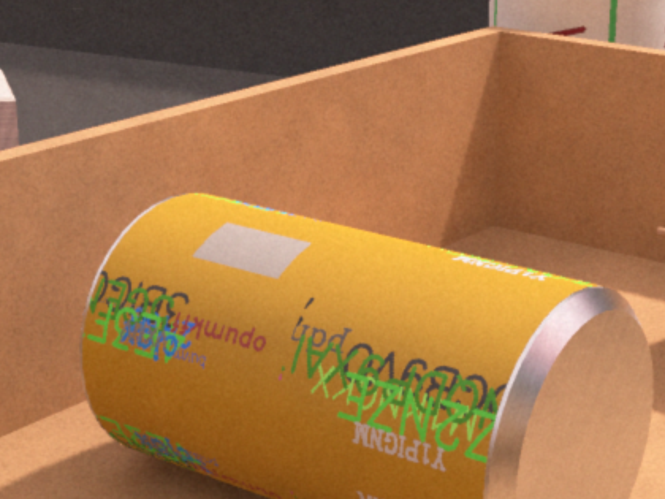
Input: If I'm looking through this camera, how far away is the surface at column 580, row 127?
a: 88.2 cm
b: 36.6 cm
c: 56.8 cm
Output: c
Input: What depth does the camera see the surface at column 471, row 377 at?
a: 125.4 cm
b: 32.5 cm
c: 63.8 cm
d: 246.5 cm
Output: b
Input: distance from camera to the can seen at column 374, row 382?
a: 33.6 cm
b: 17.6 cm
c: 64.1 cm
d: 9.2 cm
Output: a
Input: I need to know: is the surface at column 393, row 57 over 40 cm from the camera?
a: Yes
b: No
Output: a
Input: From where this photo was taken, how far away is the surface at column 649, row 268?
a: 55.5 cm
b: 31.5 cm
Output: a
Input: Give the depth of the surface at column 388, row 490 relative to the camera.
a: 71.5 cm
b: 33.7 cm
c: 15.9 cm
Output: b
Input: What's the distance to the surface at column 178, row 102 from the camera position?
a: 23.8 cm
b: 149.4 cm
c: 43.9 cm
d: 81.0 cm
Output: d
